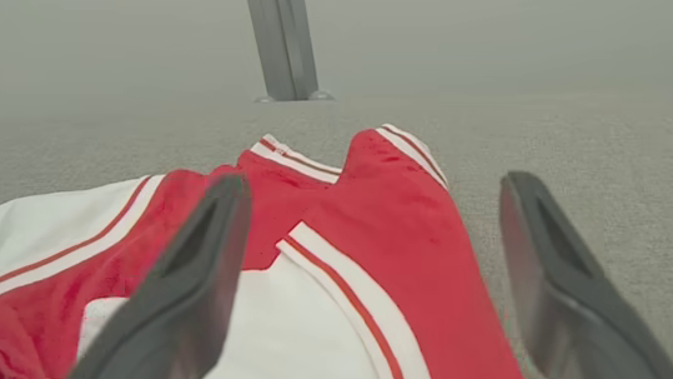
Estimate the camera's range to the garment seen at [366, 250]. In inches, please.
Around 10.1 inches.
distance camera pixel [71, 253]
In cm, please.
It's roughly 29.2 centimeters from the lens.
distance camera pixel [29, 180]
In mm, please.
Looks like 409 millimeters.
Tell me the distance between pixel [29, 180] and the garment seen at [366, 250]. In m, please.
approx 0.263 meters
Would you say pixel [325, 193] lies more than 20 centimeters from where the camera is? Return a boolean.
true
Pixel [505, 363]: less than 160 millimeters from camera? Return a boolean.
false
